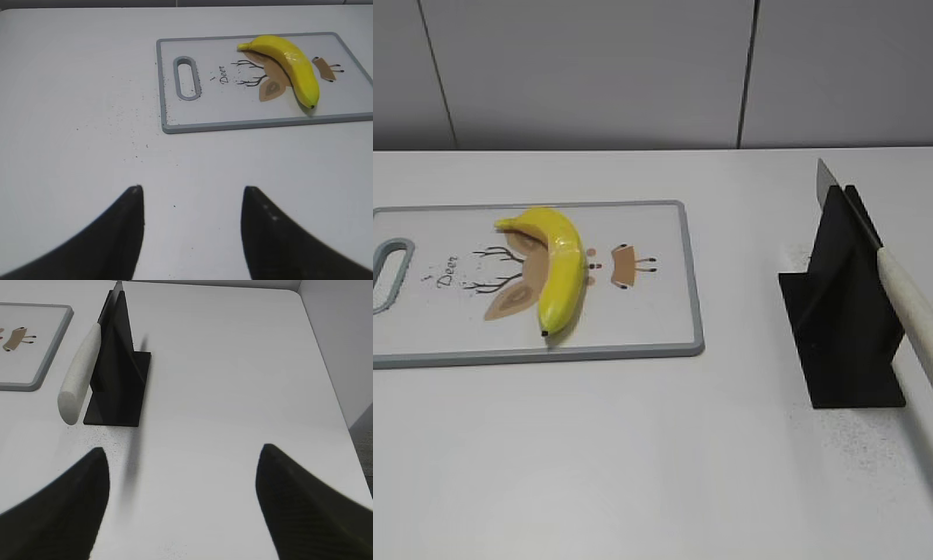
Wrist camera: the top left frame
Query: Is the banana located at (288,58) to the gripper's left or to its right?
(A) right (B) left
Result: A
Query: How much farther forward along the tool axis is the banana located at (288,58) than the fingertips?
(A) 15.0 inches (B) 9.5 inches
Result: A
